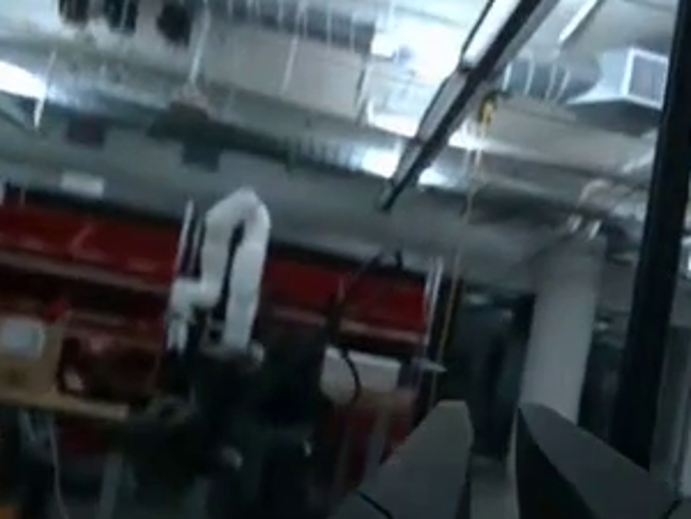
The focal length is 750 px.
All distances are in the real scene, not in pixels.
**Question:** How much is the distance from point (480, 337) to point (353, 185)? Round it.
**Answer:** 1.2 m

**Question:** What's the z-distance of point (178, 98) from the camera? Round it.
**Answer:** 4.3 m

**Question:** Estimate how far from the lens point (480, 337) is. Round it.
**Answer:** 4.6 m

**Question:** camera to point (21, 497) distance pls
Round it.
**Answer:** 2.7 m

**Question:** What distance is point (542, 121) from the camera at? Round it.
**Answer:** 4.1 m

